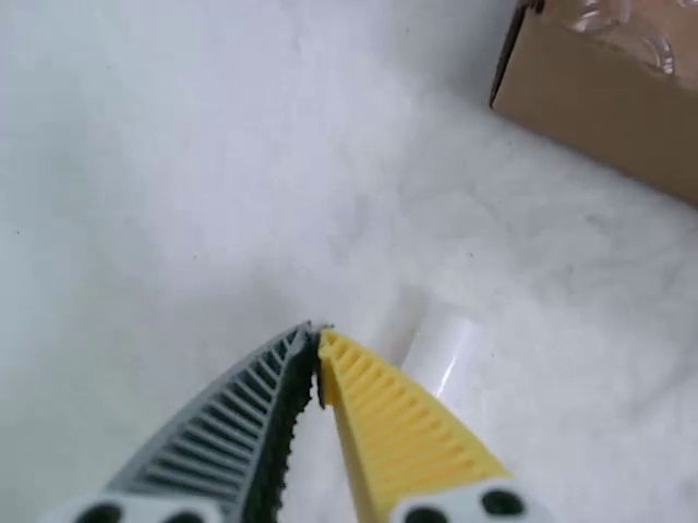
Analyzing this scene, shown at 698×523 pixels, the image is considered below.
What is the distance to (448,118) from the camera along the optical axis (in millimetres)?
175

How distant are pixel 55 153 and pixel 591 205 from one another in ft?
0.68

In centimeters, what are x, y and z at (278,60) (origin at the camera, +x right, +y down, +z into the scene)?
(-2.7, -7.9, 19.1)

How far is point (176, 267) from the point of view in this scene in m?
0.19

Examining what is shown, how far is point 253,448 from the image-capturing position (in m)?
0.09

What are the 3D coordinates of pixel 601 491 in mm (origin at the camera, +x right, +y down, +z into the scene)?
(75, 68, 148)

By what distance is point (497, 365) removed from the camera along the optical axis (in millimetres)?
158

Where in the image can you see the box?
(589, 92)

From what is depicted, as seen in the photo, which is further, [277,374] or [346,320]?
[346,320]

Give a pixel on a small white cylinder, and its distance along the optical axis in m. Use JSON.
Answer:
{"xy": [442, 343], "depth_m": 0.153}

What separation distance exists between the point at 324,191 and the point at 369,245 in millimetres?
27

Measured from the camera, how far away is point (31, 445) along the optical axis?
18.4cm

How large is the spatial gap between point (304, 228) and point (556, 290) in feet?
0.29

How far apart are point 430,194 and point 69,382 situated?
0.15 metres

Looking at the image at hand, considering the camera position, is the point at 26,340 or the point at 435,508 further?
the point at 26,340

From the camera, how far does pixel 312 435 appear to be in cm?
16.3

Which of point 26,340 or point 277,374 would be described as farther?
point 26,340

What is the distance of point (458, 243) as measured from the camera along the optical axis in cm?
16.7

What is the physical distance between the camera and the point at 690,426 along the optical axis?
14.7cm
